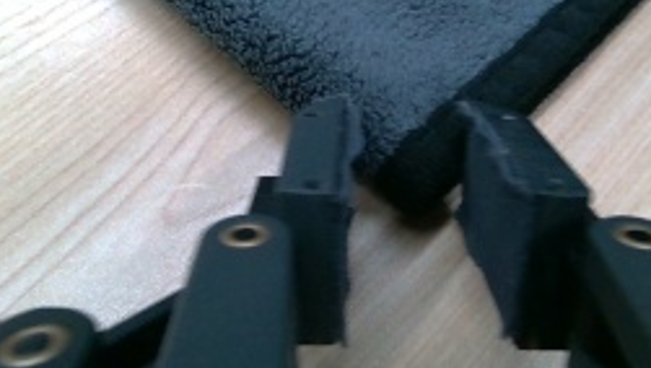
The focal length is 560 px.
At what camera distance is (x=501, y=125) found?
3.46 inches

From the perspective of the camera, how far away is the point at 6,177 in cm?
11.3

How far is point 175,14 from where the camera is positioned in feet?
0.404

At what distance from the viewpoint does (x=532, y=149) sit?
8.0cm

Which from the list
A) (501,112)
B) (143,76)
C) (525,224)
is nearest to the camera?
(525,224)

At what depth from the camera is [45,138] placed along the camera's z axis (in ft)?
0.382

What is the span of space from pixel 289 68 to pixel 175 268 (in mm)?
43

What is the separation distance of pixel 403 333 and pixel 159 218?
0.051 m

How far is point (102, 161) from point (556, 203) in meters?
0.087

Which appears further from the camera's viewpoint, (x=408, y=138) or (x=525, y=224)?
(x=408, y=138)

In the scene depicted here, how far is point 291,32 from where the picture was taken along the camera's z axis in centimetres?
10.6

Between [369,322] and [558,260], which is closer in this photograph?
[558,260]

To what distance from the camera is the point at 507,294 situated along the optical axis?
0.077 metres

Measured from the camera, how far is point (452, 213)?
0.337ft

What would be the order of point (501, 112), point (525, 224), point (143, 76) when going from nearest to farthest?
point (525, 224) → point (501, 112) → point (143, 76)

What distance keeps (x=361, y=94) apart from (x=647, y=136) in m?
0.069

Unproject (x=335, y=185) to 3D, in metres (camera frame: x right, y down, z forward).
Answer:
(0.001, 0.000, 0.073)

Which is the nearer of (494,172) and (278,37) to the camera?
(494,172)

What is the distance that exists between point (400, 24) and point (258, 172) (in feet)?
0.135

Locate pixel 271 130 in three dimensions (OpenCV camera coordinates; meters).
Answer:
(-0.011, -0.011, 0.113)

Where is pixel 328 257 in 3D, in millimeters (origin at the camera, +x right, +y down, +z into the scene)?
(0, 9, 73)

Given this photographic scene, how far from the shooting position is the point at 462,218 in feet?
0.323
